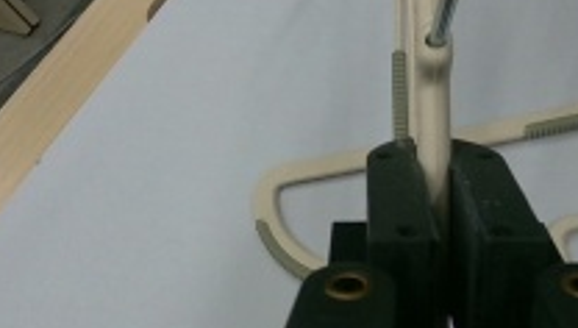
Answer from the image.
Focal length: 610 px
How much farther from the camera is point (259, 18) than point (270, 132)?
2.1 inches
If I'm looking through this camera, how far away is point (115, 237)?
13.1 inches
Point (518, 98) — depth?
11.2 inches
